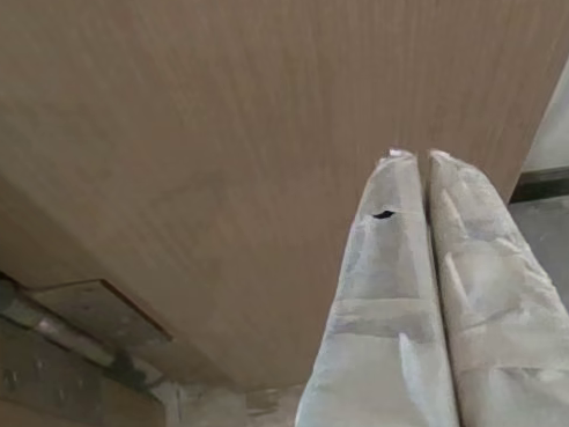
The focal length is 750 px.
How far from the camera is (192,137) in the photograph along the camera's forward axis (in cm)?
24.5

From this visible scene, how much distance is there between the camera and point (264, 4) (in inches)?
7.17

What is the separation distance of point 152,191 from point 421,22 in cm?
13.0

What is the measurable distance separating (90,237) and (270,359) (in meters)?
0.29

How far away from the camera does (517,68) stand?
8.53 inches

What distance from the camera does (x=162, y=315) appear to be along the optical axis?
0.46 meters

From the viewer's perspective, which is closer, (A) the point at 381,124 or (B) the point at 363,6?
(B) the point at 363,6

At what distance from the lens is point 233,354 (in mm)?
562

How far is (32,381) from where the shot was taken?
43.8 cm

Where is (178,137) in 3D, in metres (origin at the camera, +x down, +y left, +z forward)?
(-0.024, 0.033, 0.244)

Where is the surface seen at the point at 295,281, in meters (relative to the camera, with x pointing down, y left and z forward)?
(0.037, -0.007, 0.407)

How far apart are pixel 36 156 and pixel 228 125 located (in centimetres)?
6.4

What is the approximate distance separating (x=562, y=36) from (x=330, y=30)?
0.07 metres

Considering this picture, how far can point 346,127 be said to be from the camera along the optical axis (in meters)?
0.25

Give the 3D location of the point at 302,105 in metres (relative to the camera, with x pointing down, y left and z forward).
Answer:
(-0.033, -0.006, 0.229)

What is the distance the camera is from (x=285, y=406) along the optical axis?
69.4cm

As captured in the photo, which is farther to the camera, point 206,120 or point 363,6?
point 206,120

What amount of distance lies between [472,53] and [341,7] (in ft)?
0.15

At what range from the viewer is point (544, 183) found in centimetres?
73.0

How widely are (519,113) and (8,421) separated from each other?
0.31 m
